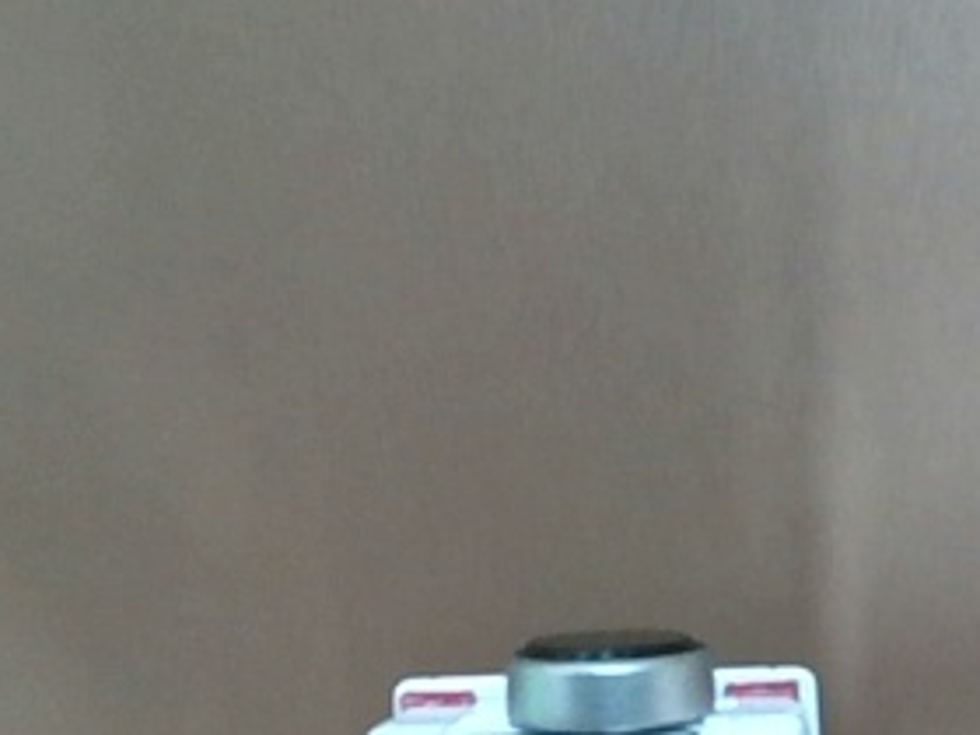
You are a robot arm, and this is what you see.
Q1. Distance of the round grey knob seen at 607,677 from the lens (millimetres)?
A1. 132 mm

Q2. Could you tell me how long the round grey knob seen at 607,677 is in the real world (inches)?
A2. 0.8 in

